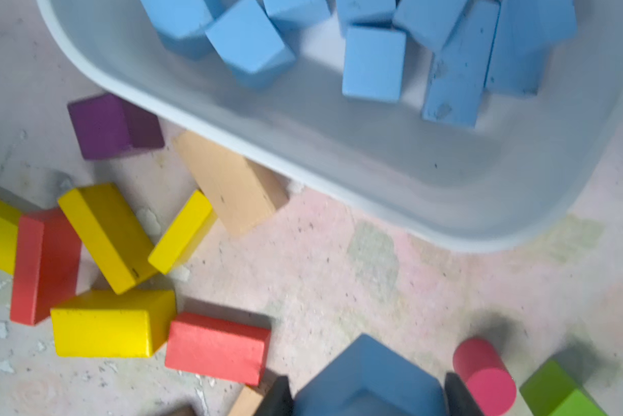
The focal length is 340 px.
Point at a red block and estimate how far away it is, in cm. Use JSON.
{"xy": [47, 252], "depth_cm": 19.5}
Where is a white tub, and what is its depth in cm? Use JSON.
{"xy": [400, 166], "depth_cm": 20.8}
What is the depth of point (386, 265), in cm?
21.8
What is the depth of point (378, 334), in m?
0.224
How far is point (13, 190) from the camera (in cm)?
21.7
